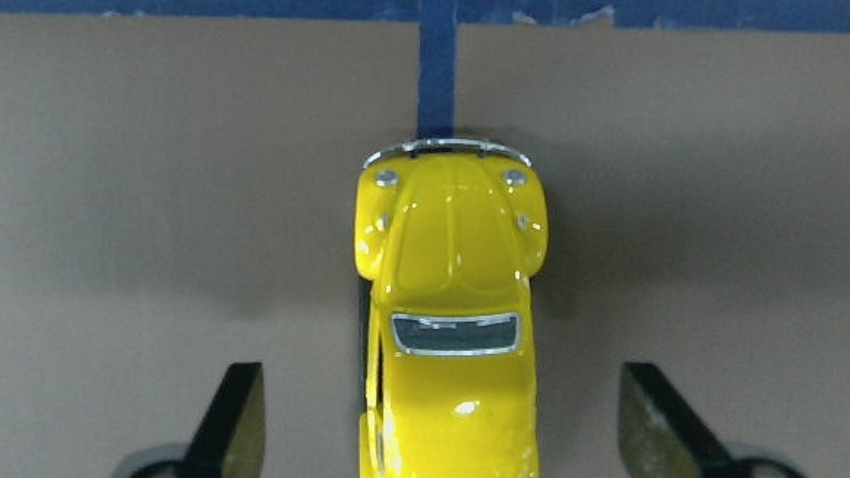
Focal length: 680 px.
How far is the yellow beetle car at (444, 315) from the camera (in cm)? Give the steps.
True size ≈ 4.0 cm
Endpoints: (366, 315), (530, 315)
Apparent size = 530 - 366 = 164 px
Distance from the camera = focal length * true size / apparent size = 680 * 4.0 / 164 = 16.6 cm
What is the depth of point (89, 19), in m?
0.18
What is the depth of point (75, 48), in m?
0.18
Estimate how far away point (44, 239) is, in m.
0.19
